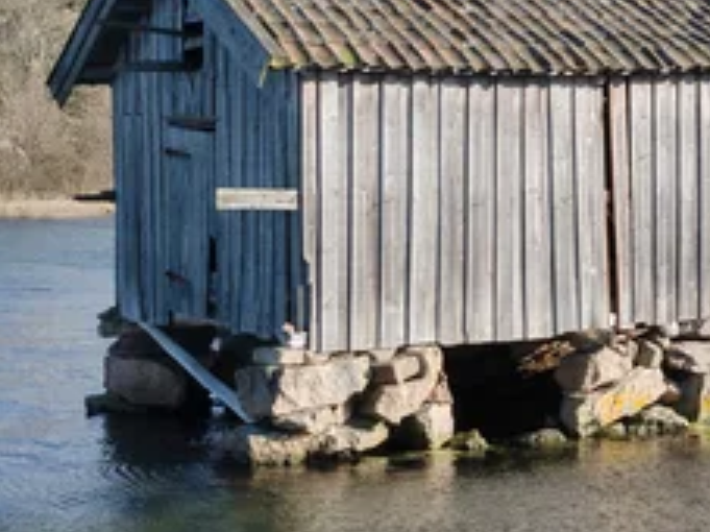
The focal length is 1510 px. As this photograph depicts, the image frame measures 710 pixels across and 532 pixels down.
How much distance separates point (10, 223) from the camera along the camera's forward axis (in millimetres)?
54964

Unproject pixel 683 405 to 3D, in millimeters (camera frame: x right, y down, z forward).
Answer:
(3502, 1479, 16061)

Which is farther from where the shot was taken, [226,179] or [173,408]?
[173,408]

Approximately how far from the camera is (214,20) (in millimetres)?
13875

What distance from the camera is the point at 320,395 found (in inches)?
550

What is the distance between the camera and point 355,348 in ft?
45.6

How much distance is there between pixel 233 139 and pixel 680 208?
4716 millimetres

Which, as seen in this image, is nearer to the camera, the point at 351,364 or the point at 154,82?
the point at 351,364

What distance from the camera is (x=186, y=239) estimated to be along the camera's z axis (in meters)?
16.3

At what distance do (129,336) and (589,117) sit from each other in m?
6.42

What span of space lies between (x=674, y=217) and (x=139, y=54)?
6370mm

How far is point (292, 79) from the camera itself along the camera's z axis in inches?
531

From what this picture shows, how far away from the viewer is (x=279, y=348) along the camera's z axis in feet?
45.1

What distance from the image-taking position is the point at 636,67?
48.7 ft

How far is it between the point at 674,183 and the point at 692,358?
1.88m

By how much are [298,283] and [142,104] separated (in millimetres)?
4528

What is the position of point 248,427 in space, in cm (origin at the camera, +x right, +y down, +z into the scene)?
(-101, 154, 1456)

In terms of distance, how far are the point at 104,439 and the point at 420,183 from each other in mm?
4730

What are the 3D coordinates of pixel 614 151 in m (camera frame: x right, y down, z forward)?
(2.64, -1.16, 15.21)

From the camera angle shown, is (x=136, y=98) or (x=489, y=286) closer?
(x=489, y=286)

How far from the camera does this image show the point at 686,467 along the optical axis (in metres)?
14.0
